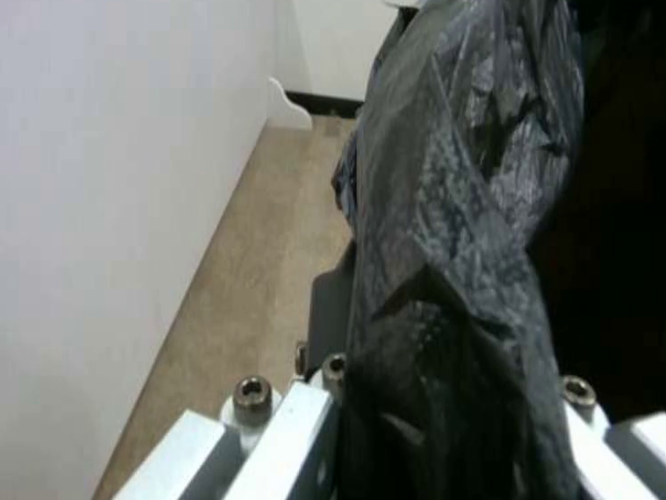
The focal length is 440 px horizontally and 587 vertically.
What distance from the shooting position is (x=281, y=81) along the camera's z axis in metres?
1.382

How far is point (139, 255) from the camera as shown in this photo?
55.8 cm

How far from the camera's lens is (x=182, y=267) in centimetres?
70.4

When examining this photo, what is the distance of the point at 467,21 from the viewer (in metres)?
0.108

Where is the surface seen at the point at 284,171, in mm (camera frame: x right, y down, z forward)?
(-120, -146, 1100)

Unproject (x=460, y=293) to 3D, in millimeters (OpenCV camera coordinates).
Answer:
(24, 6, 80)

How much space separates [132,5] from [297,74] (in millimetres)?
900

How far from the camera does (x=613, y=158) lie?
169 mm

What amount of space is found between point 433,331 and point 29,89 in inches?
15.53

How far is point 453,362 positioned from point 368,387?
1.8 centimetres

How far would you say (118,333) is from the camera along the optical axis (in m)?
0.520

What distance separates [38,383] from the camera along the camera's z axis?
1.262ft

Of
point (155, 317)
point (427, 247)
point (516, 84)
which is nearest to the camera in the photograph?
point (427, 247)

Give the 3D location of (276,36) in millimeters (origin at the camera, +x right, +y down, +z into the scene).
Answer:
(-170, -483, 1336)

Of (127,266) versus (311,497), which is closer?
(311,497)

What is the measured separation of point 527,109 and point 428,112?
0.101ft

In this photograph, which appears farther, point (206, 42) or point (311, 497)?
point (206, 42)

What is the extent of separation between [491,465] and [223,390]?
1.894ft

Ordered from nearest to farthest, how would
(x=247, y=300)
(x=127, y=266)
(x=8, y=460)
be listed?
(x=8, y=460) → (x=127, y=266) → (x=247, y=300)

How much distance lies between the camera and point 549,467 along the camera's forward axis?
0.073 m

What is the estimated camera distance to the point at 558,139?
11.1 centimetres

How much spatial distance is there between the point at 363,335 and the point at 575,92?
0.079m

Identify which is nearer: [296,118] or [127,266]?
[127,266]
